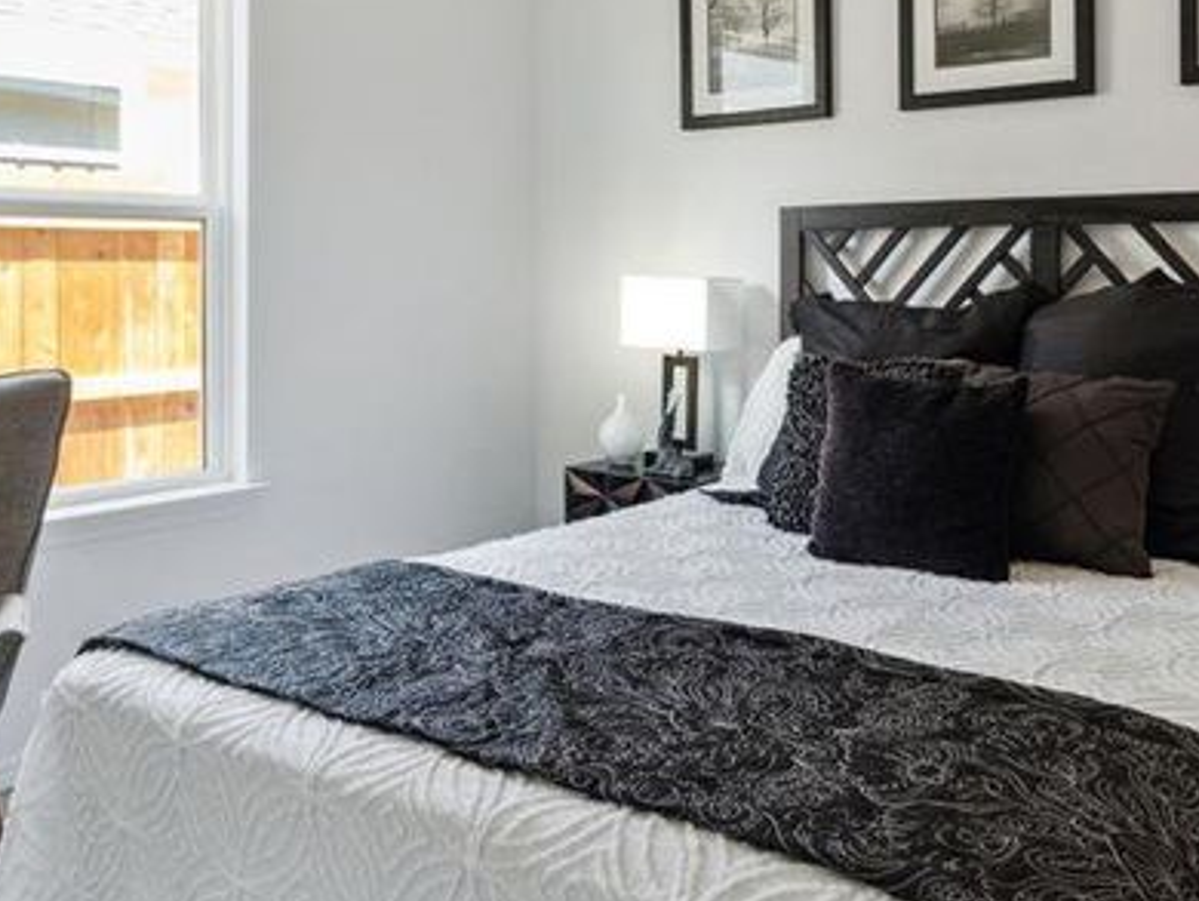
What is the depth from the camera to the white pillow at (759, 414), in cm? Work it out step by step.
Edge pixels: (793, 337), (729, 492)
True size across the view ≈ 43.2 cm
Size in pixels = √((793 − 729)² + (492 − 337)²) = 168 px
Focal length ≈ 1260 px
Depth = focal length × true size ÷ size in pixels = 1260 × 43.2 ÷ 168 = 324.0 cm
